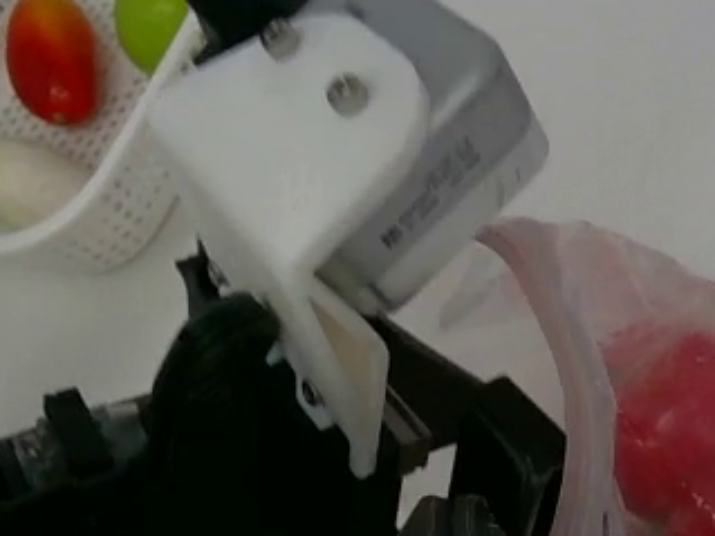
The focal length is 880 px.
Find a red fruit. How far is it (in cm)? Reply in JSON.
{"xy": [54, 72], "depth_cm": 57.7}
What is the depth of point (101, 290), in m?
0.563
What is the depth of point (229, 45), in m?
0.141
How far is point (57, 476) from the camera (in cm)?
15.6
